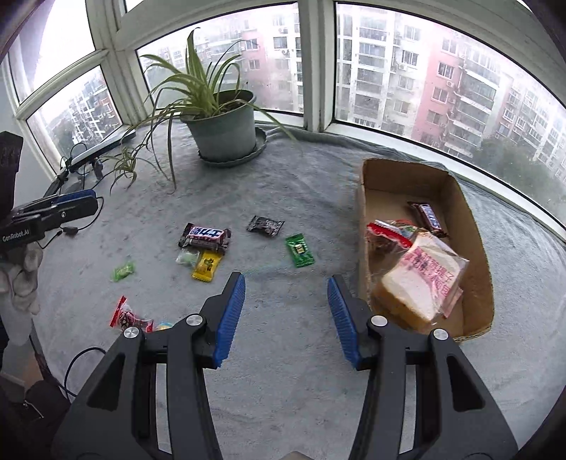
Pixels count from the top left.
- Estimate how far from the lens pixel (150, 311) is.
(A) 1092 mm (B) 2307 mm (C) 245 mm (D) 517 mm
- (C) 245 mm
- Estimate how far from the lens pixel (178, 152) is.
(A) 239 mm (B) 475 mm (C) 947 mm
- (B) 475 mm
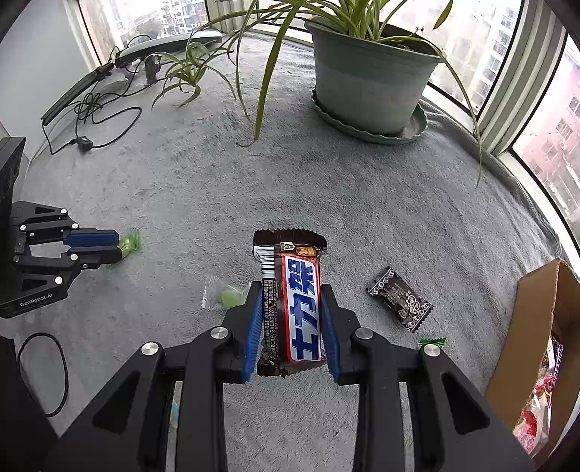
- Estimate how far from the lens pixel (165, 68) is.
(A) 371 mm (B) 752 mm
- (A) 371 mm
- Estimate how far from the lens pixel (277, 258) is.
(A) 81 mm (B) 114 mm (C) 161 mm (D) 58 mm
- (B) 114 mm
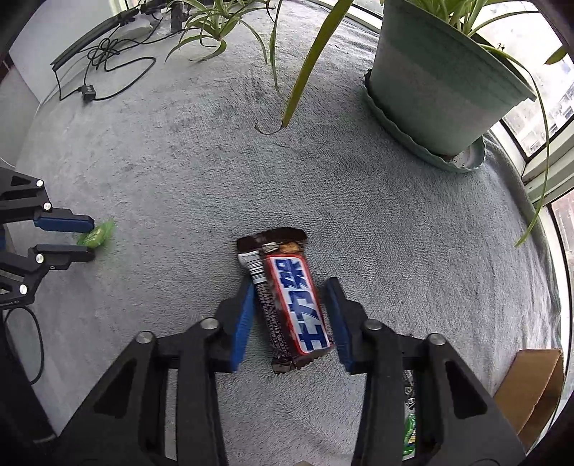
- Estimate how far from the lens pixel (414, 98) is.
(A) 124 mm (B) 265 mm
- (A) 124 mm
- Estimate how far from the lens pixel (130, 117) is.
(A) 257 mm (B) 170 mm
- (B) 170 mm
